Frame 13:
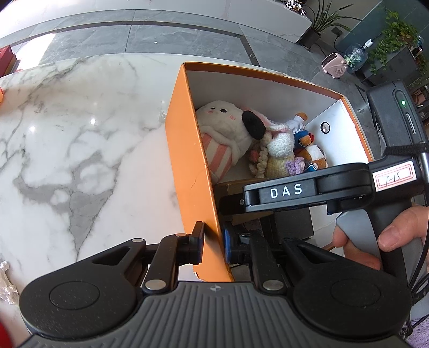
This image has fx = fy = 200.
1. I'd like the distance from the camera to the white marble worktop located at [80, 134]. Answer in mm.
The depth is 220 mm.
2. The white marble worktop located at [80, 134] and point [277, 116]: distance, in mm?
My estimate is 293 mm.
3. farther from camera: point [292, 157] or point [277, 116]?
Point [277, 116] lies farther out.
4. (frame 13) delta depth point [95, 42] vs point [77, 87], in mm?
I'd say 488 mm.
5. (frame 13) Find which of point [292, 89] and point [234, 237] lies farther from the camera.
The farther one is point [292, 89].
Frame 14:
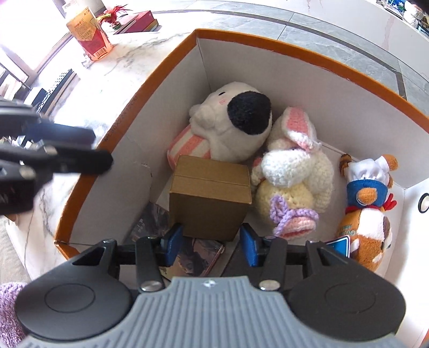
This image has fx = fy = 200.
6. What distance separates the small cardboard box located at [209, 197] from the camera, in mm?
It's roughly 105 mm from the lens.
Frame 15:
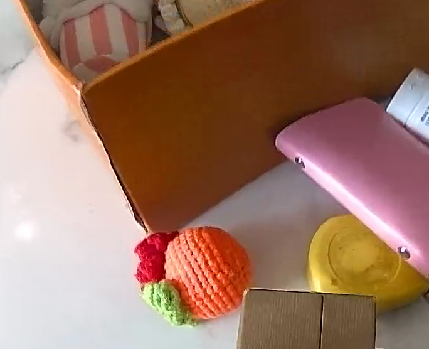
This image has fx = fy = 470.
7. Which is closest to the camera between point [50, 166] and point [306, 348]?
Point [306, 348] sits closer.
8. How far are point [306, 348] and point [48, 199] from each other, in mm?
Approximately 190 mm.
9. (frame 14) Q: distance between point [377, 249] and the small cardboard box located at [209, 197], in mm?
Roughly 133 mm.
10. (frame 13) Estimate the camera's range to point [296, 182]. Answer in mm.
Point [296, 182] sits about 117 mm away.
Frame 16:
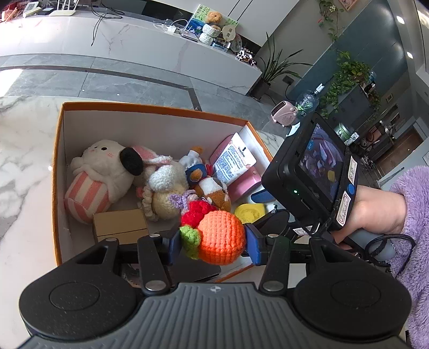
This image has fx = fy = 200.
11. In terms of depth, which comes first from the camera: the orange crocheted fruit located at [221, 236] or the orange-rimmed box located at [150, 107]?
The orange crocheted fruit is closer.
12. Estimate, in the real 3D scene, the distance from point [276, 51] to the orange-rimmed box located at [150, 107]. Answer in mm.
It's about 1973 mm.
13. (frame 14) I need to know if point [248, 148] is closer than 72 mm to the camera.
no
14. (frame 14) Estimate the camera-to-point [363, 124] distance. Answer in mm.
Estimated at 133 mm.
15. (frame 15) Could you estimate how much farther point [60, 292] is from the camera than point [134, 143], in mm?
Close to 51 mm.
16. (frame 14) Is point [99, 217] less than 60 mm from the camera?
no
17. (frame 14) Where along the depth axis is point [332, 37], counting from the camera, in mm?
770 mm from the camera.
